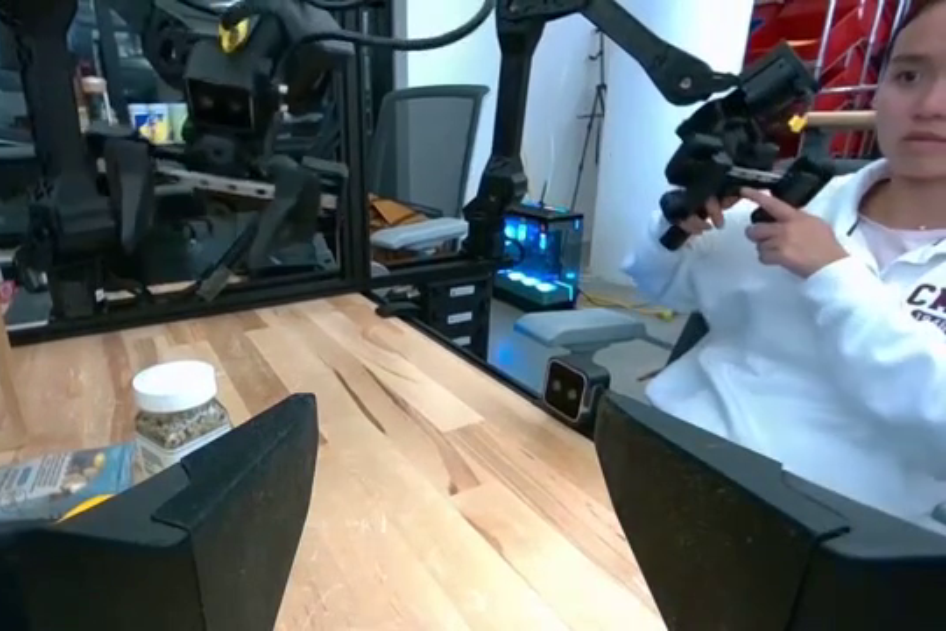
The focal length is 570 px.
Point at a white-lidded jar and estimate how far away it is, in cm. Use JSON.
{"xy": [183, 419], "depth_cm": 31.6}
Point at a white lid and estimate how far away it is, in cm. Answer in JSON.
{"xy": [174, 384], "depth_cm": 31.7}
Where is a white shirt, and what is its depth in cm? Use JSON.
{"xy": [810, 379], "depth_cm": 51.9}
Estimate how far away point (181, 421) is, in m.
0.315
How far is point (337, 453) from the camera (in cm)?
44.1
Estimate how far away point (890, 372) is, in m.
0.455
